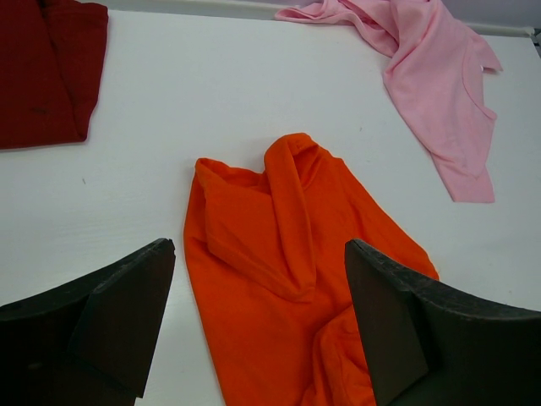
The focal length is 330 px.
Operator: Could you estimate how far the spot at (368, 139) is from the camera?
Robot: 18.8 inches
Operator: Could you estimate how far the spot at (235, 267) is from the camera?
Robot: 14.0 inches
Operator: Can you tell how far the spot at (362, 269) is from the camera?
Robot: 4.9 inches
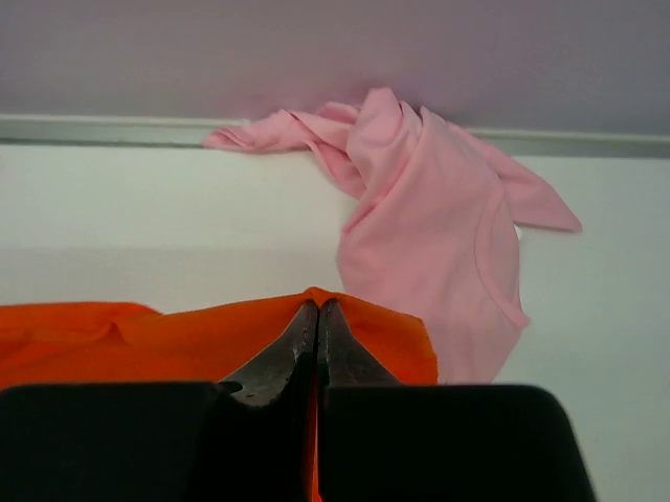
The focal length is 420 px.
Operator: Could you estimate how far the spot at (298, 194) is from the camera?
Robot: 17.5 inches
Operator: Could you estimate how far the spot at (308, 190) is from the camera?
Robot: 17.5 inches
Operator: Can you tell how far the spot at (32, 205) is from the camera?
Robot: 17.3 inches
